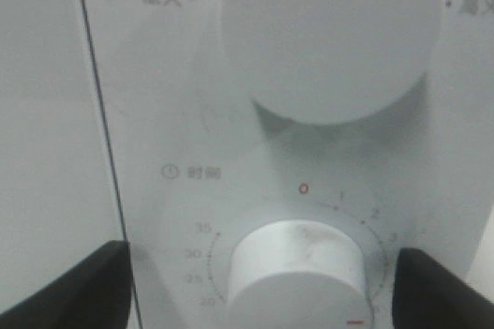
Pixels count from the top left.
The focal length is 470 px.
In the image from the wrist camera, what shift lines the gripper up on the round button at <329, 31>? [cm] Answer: Right 0.9 cm, up 6.4 cm
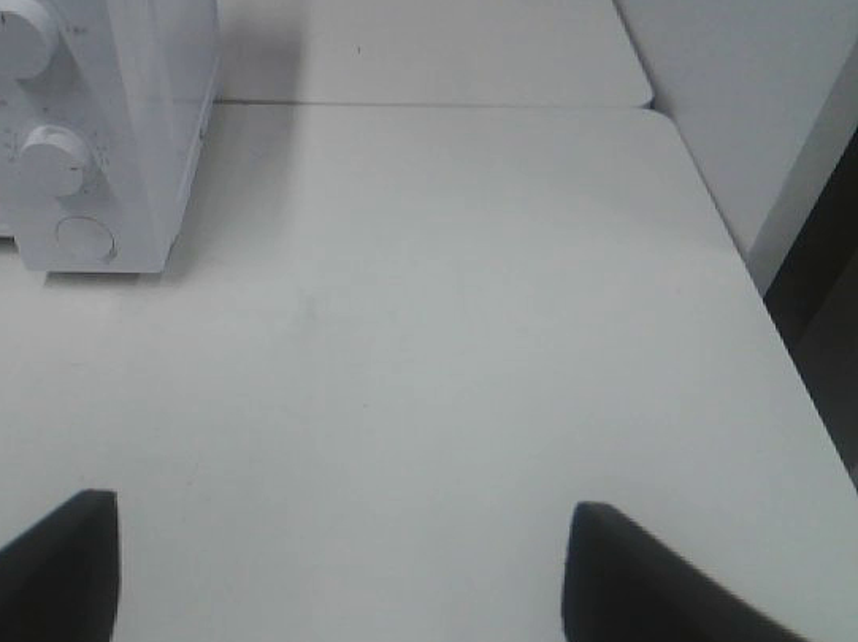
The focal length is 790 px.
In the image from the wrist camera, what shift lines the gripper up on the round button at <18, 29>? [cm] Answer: Left 15.6 cm, up 7.7 cm
